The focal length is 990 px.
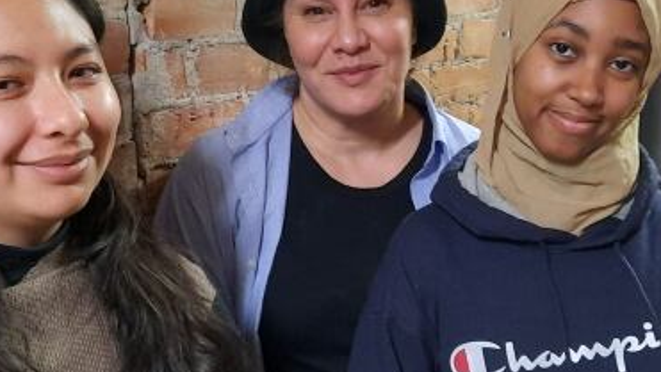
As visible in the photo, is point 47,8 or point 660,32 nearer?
point 47,8

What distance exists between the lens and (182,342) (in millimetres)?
1071

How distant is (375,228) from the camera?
53.9 inches

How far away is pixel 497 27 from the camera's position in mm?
1290

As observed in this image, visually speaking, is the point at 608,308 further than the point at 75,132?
Yes

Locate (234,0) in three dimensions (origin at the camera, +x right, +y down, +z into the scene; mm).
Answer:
(-150, -289, 1543)

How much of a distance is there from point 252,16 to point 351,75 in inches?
7.5

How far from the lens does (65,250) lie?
1060mm

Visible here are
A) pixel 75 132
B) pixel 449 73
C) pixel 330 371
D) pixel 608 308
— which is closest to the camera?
pixel 75 132

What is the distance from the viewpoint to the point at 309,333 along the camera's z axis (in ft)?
4.41

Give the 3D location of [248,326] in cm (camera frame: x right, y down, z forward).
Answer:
(-11, 19, 136)

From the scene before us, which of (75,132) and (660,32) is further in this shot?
(660,32)

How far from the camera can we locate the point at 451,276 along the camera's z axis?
1139 mm

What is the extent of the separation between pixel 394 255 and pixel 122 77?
480mm

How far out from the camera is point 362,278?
4.40ft

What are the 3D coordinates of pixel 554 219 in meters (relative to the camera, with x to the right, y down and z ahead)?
(0.26, 0.04, 1.16)

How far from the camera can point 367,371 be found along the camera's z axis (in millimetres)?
1135

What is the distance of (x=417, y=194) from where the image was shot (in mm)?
1400

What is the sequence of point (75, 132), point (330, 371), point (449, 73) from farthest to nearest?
point (449, 73) > point (330, 371) > point (75, 132)

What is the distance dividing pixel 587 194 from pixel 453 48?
2.99 feet

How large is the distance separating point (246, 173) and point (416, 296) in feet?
1.16

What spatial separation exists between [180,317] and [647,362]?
1.74 ft

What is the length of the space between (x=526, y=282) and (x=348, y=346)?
309 mm
